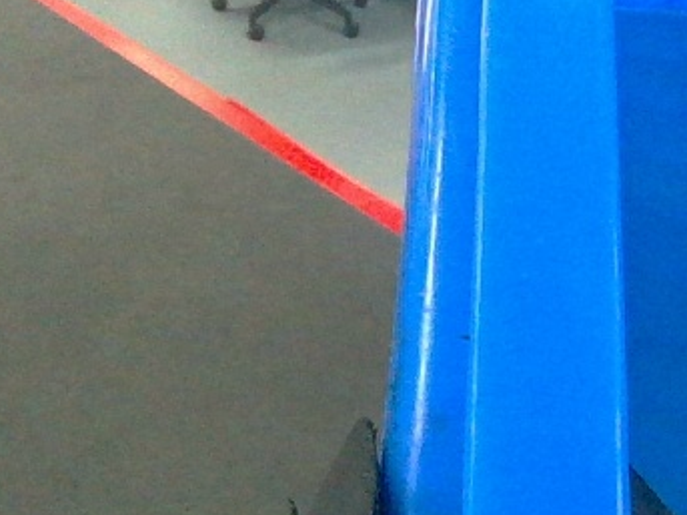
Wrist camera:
Estimate the distance between the camera and the surface at (17, 395).
~47.6 centimeters.

How far away does the surface at (239, 205) sit from the point where this was shot?
~65.4 centimeters.

Is the surface at (511, 107) set back farther from the camera than the surface at (115, 487)? Return a boolean.
False

depth from camera for the surface at (657, 199)
~26.0 centimeters.

Quick one: depth of the surface at (497, 211)?
~7.9 centimeters.

How far back from the lens is the surface at (191, 185)?
~68.3 centimeters.

Between the surface at (115, 487) and the surface at (511, 107), how far is it?
~38.5 centimeters.

